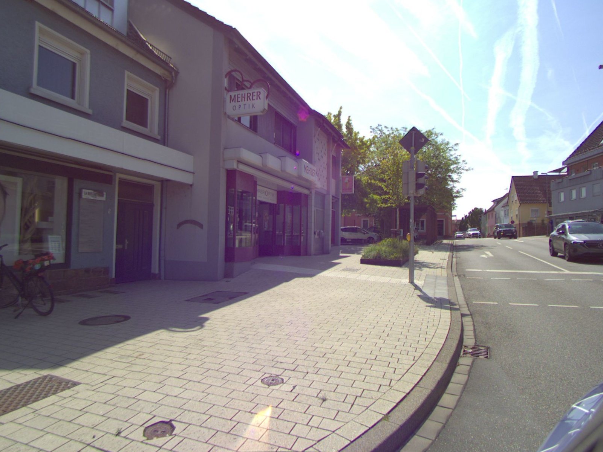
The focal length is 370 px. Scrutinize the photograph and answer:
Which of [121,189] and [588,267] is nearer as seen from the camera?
[121,189]

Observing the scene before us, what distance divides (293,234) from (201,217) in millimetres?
5423

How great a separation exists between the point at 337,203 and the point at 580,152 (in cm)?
4500

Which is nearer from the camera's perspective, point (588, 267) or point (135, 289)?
point (135, 289)

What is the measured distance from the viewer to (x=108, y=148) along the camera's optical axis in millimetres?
7853

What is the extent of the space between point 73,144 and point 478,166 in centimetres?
3399

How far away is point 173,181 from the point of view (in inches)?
426

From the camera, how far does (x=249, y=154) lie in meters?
10.4

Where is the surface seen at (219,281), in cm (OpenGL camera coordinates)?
(-225, -146, -1011)

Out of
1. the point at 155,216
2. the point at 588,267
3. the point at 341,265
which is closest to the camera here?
the point at 155,216

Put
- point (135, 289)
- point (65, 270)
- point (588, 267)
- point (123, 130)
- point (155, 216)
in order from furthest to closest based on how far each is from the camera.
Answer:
1. point (588, 267)
2. point (155, 216)
3. point (123, 130)
4. point (135, 289)
5. point (65, 270)

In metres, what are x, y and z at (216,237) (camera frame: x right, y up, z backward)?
(-2.34, -0.30, -10.21)

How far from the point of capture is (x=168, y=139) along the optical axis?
10878 mm

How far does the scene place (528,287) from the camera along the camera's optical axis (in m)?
9.60

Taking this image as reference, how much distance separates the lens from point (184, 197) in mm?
10710

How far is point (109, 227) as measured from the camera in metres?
9.14

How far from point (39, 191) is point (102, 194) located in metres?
1.31

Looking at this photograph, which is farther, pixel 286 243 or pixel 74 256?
pixel 286 243

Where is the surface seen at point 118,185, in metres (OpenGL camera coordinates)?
(-4.84, 1.03, -9.67)

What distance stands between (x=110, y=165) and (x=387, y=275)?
7.75 metres

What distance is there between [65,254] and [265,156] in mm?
5800

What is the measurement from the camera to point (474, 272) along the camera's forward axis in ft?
41.8

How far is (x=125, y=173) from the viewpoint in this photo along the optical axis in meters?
9.55
